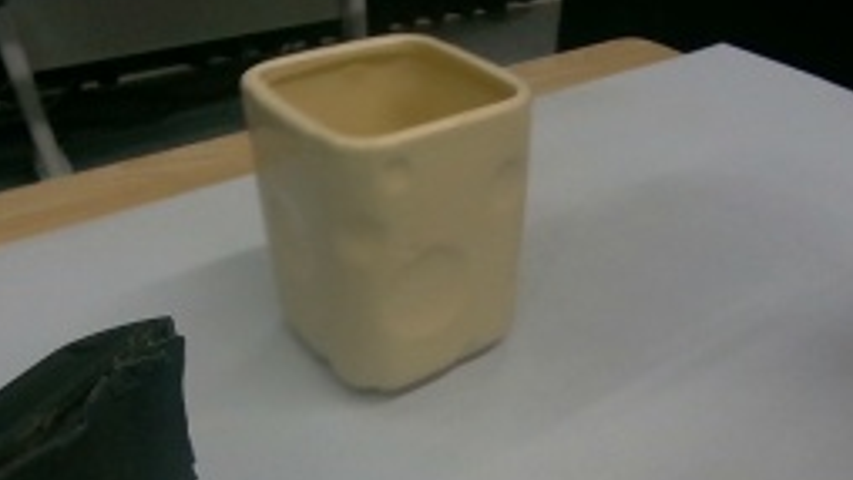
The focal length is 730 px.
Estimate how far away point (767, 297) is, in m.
0.352
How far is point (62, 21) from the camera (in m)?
1.473
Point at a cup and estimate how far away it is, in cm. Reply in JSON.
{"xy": [374, 290], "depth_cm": 25.0}
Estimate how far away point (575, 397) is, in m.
0.294
